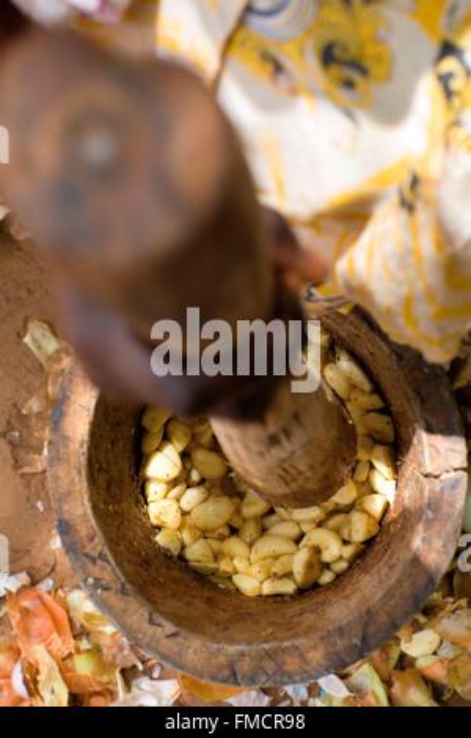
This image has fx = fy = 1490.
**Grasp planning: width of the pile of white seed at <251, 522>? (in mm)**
roughly 135 mm

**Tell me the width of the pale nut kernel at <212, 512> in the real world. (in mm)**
It measures about 16 mm.

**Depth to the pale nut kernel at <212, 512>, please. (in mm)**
Depth: 809 mm.

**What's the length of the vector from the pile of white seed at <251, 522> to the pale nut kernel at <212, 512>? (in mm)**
About 23 mm apart.

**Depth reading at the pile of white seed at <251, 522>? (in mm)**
About 813 mm.

